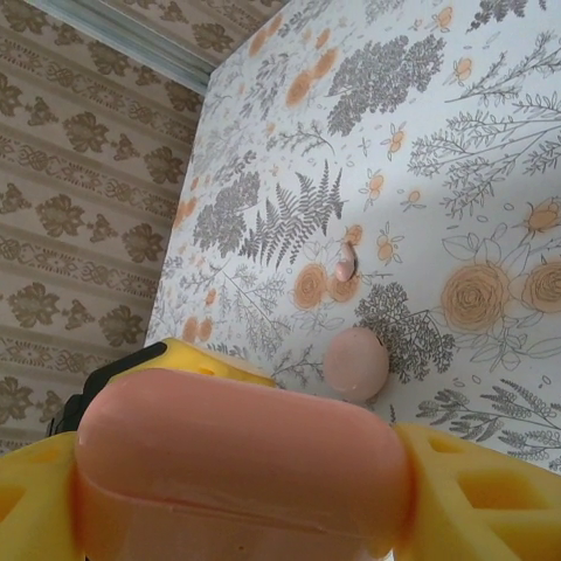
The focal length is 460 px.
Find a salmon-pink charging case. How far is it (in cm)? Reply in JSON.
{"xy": [203, 468], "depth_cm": 7.2}
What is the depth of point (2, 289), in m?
0.656
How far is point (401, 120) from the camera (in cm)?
34.8
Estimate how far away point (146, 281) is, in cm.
76.7
